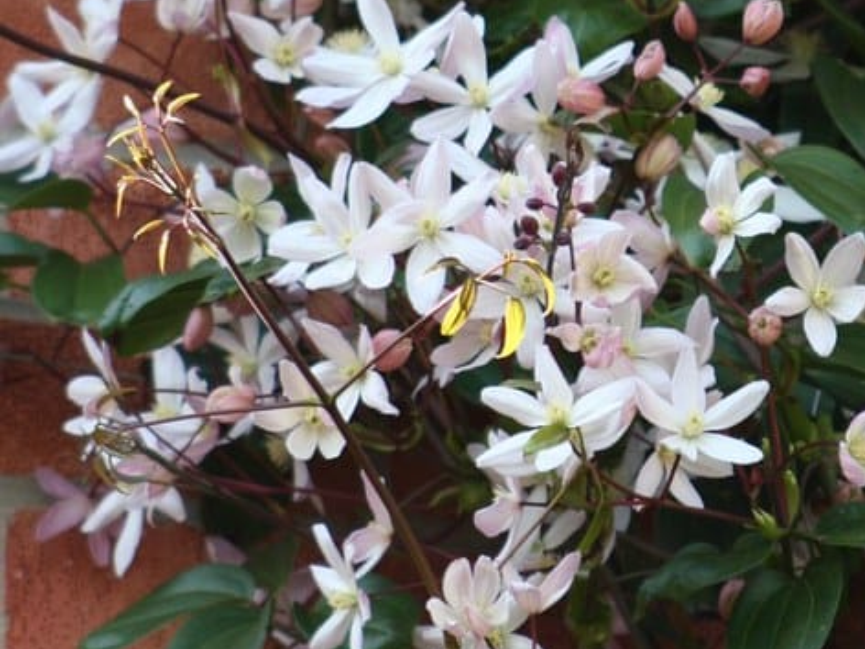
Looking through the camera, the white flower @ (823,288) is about 1.62 metres away.
